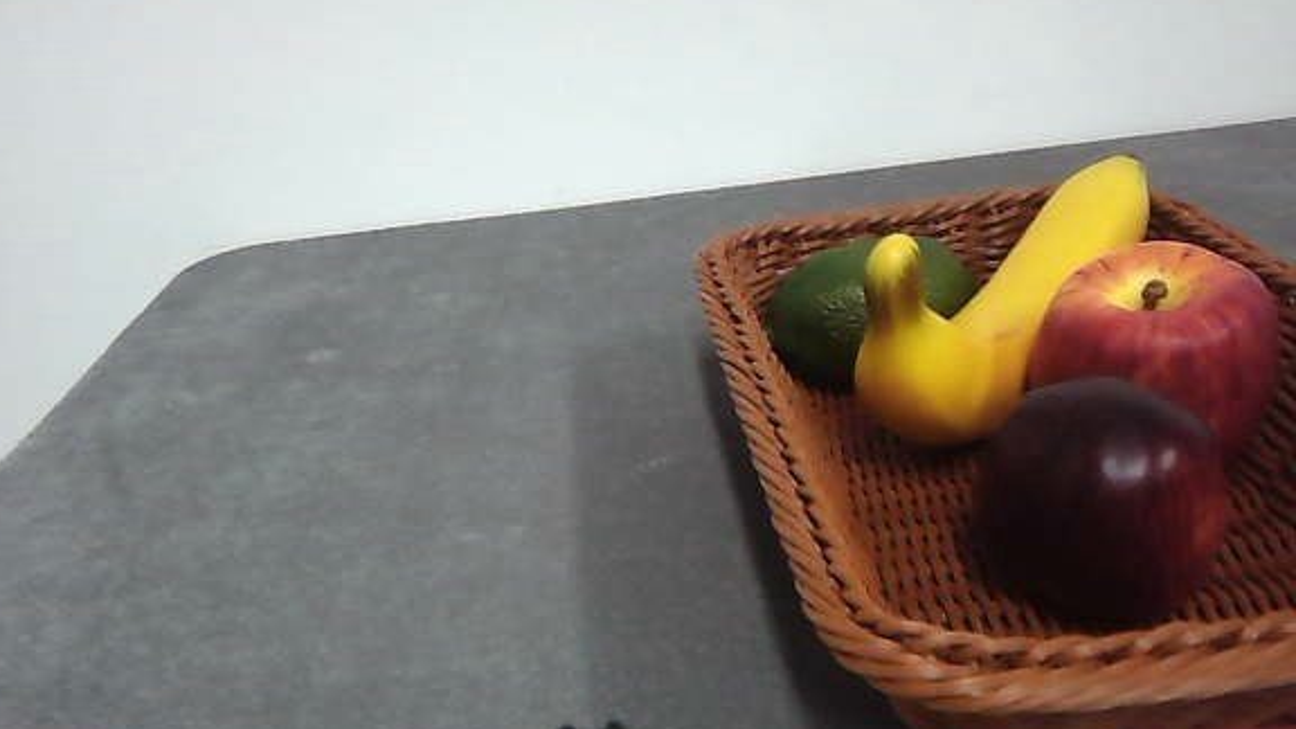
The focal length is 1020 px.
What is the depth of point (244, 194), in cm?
69.6
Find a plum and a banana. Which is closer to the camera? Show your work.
Plum: at (1110, 502), depth ≈ 25.6 cm
Banana: at (993, 307), depth ≈ 36.1 cm
Depths: 25.6 < 36.1
Closer: plum
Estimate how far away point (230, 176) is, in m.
0.690
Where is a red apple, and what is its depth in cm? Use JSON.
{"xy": [1162, 331], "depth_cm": 29.8}
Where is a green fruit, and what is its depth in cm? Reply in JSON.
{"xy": [835, 307], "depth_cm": 39.0}
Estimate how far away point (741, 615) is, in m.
0.322
